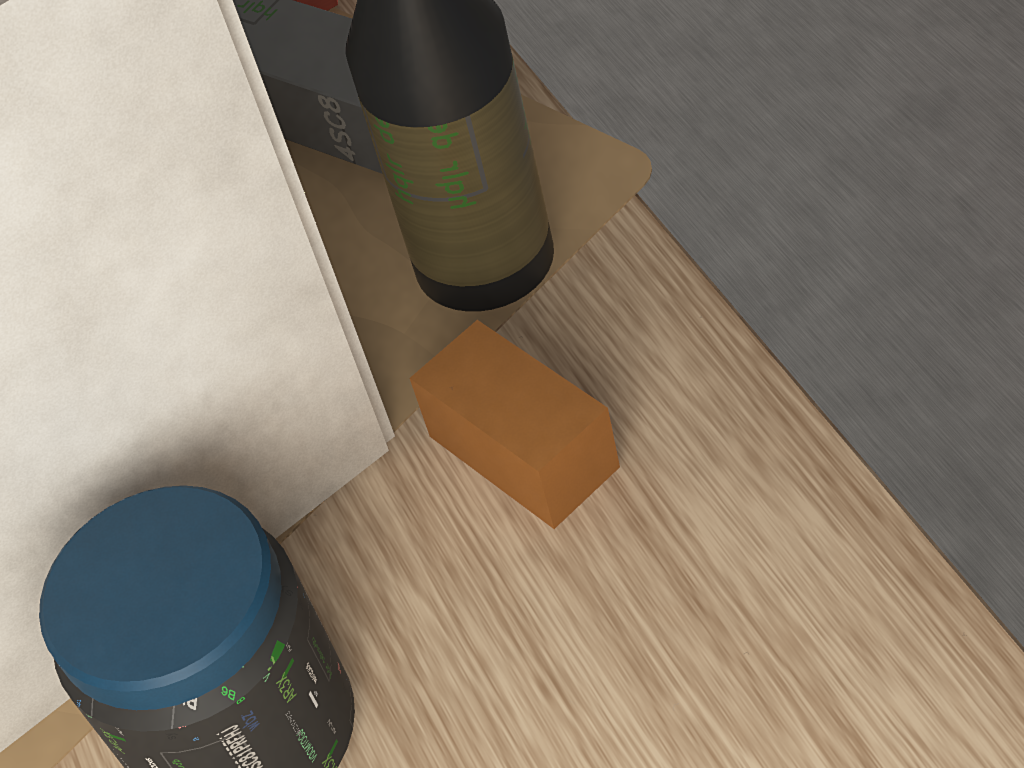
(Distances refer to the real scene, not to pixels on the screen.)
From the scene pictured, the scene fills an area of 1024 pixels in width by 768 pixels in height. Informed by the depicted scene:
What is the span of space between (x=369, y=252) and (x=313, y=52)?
3.65 inches

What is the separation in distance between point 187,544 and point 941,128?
1177 mm

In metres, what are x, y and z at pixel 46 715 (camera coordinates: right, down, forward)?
(-0.159, 0.113, 0.577)

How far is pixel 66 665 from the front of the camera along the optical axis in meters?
0.475

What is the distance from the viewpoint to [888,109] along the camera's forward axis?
1557 mm

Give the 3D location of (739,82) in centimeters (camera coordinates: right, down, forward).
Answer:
(21.7, -28.7, 161.3)

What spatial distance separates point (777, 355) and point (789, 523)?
83.7 centimetres

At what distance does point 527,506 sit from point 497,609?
0.041 m

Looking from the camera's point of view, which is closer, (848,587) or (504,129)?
(848,587)

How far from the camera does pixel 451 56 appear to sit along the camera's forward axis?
0.568 meters

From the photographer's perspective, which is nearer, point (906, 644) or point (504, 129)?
point (906, 644)

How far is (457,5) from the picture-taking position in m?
0.565

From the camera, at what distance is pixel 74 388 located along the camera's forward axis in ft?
1.657

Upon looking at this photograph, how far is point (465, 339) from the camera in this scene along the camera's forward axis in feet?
1.988

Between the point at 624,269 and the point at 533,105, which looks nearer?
the point at 624,269

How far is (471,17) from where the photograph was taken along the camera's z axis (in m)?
0.570

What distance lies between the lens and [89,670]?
18.57 inches

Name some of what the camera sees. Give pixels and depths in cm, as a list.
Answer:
- block (516, 423): 57.8 cm
